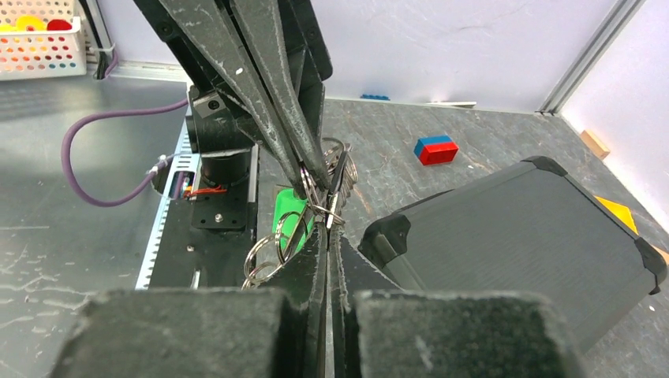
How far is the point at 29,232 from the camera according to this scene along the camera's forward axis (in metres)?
0.406

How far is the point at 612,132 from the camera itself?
724 mm

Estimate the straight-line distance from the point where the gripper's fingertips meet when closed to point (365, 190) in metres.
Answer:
0.401

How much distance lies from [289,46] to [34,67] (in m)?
0.655

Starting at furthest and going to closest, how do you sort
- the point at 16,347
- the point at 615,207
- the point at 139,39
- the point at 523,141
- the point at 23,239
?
the point at 523,141
the point at 139,39
the point at 615,207
the point at 23,239
the point at 16,347

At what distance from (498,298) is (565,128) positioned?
0.918m

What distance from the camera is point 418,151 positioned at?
2.025 feet

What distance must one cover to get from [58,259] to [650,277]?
679mm

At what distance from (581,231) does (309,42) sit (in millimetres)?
417

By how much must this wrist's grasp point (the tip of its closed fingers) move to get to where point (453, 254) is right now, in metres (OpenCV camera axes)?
(0.128, 0.051, 0.207)

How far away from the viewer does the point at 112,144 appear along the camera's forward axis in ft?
1.718

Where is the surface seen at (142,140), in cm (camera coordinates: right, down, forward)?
(-30.3, -7.9, 53.9)

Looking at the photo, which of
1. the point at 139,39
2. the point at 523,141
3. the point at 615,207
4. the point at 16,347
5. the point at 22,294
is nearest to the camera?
the point at 16,347

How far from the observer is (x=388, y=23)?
679 mm

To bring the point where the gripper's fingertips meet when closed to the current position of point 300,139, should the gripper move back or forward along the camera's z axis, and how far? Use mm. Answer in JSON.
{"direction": "back", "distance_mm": 19}

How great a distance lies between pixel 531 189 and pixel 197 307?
19.40 inches

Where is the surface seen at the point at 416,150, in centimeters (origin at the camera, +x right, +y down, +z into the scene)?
(15.2, -7.4, 62.4)

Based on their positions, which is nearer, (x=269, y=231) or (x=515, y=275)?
(x=515, y=275)

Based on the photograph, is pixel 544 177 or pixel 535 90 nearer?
pixel 544 177

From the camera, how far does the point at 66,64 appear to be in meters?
0.595

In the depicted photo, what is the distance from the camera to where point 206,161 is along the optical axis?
45.6 cm

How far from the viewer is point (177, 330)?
0.031m

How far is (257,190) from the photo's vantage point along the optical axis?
515mm

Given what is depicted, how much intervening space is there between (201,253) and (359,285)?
1.268 ft

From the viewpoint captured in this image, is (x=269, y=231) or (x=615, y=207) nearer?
(x=269, y=231)

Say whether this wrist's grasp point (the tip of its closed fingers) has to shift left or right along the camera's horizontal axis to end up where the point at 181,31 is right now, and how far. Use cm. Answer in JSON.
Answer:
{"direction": "left", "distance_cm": 6.7}

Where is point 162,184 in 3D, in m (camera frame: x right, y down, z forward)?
(-0.245, -0.008, 0.487)
